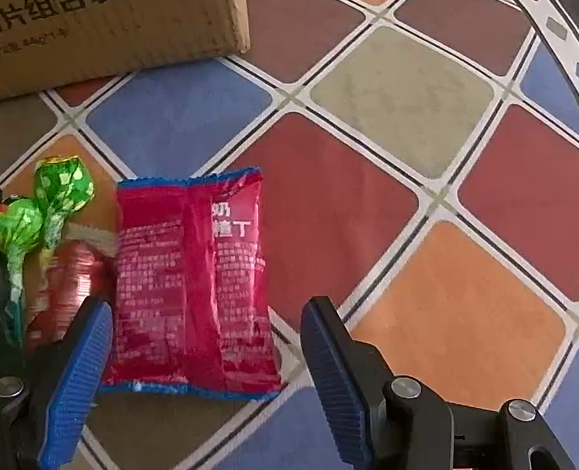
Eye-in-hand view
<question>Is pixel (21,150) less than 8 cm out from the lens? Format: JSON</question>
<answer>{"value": false}</answer>
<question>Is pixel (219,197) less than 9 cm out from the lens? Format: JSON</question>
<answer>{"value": false}</answer>
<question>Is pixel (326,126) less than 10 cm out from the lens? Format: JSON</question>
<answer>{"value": false}</answer>
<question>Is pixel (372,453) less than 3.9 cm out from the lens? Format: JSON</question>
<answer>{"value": false}</answer>
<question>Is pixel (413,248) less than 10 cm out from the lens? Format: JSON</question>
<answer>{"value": false}</answer>
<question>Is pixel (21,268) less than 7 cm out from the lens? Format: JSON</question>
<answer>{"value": false}</answer>
